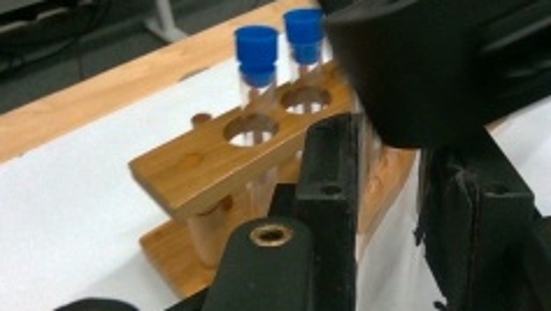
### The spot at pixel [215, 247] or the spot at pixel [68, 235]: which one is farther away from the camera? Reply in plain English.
My answer is the spot at pixel [68, 235].

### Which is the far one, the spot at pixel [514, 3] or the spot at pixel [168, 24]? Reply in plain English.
That would be the spot at pixel [168, 24].

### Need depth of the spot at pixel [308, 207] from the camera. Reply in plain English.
Depth: 7.6cm.

